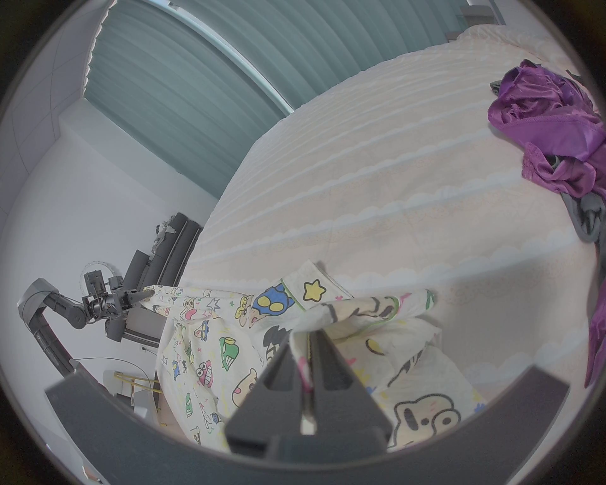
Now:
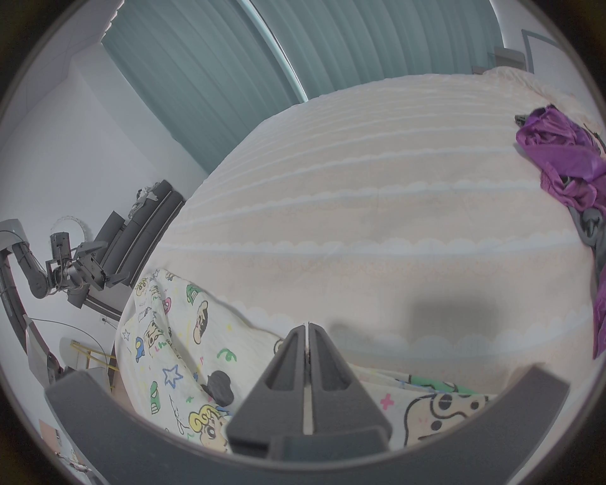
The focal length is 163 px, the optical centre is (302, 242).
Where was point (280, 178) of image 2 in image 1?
[264, 214]
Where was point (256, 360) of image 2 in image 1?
[249, 370]
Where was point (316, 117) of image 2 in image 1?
[295, 136]
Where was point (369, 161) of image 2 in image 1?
[330, 189]
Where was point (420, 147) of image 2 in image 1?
[378, 160]
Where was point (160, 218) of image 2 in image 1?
[182, 248]
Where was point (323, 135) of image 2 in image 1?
[298, 160]
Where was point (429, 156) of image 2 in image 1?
[385, 171]
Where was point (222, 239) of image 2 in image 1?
[227, 275]
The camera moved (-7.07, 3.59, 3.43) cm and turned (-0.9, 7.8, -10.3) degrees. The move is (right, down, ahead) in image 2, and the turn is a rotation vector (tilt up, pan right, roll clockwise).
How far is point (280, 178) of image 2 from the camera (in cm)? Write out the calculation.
In image 1: (264, 214)
Lens distortion: small
Without the rotation = (264, 214) rotated by (0.9, -7.8, 10.3) degrees = (246, 202)
Disparity in x = 246 - 280 = -34 px
Pixels from centre = 246 - 302 = -56 px
Depth = (focal length · move right - pixels from centre · move ahead) / disparity = (163 · (-7.07) - (-56) · 3.43) / (-34) = (-1152.41 - (-192.08)) / (-34) = -960.33 / (-34) = 28.2 cm
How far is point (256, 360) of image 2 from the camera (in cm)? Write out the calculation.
In image 1: (249, 370)
Lens distortion: too large to triangulate
Estimated depth ≈ 11.4 cm
